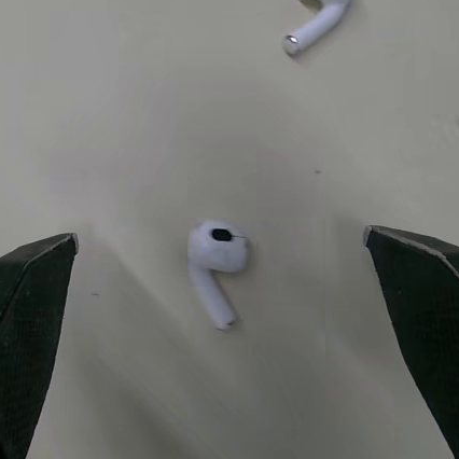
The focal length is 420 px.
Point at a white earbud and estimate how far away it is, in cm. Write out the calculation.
Position in the image: (217, 249)
Opposite edges: (218, 222), (218, 328)
Span in pixels = 328 − 222 = 106 px
Actual span ≈ 2.8 cm
Distance = focal length × actual span ÷ span in pixels = 420 × 2.8 ÷ 106 = 11.1 cm
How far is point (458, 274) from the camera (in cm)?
6.9
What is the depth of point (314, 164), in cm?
11.8
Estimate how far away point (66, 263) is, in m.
0.10
